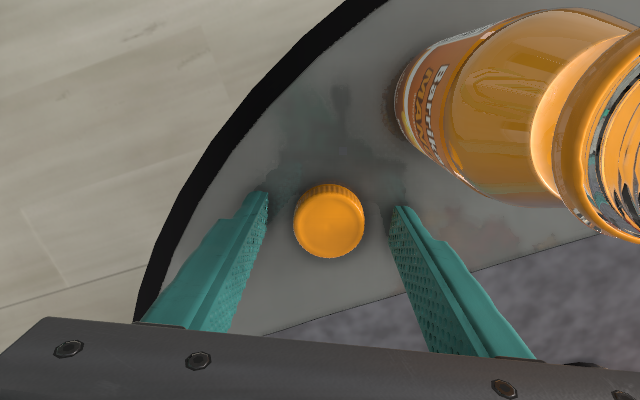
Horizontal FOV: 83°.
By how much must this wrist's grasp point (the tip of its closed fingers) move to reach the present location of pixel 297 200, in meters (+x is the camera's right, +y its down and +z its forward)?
(-0.018, -0.010, 0.001)

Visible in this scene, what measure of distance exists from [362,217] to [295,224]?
0.120 feet

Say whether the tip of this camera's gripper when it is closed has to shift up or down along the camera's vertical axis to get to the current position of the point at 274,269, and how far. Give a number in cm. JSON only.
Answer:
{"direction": "down", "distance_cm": 3.3}

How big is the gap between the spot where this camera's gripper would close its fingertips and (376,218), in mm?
28

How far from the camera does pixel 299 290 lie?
0.747 feet

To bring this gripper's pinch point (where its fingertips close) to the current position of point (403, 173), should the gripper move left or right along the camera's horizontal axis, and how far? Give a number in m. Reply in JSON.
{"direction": "right", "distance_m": 0.042}

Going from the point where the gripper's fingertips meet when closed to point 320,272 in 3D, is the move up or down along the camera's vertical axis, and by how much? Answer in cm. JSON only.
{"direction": "down", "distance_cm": 3.5}

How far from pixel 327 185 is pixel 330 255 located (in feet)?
0.129

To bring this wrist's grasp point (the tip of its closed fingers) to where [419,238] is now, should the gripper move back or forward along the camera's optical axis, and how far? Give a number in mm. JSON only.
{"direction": "back", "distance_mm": 45}

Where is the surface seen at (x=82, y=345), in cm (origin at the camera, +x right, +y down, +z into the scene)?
(-4.5, 2.8, 6.8)

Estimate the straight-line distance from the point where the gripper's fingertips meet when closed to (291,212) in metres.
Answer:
0.022

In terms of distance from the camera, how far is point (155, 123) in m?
0.659

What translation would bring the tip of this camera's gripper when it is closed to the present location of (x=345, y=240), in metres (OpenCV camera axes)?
(0.009, 0.012, -0.008)

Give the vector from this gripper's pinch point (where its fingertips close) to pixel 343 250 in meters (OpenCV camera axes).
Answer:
(0.008, 0.018, -0.007)

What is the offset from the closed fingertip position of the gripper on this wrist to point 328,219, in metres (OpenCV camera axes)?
(-0.001, 0.000, -0.012)

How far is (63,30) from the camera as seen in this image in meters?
0.611

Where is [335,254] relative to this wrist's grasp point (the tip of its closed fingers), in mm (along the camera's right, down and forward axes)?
(3, 20, -6)

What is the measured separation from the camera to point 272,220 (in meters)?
0.213

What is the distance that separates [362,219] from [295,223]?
0.120ft

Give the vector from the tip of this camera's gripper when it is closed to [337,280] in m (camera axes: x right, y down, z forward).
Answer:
(0.006, 0.040, 0.017)
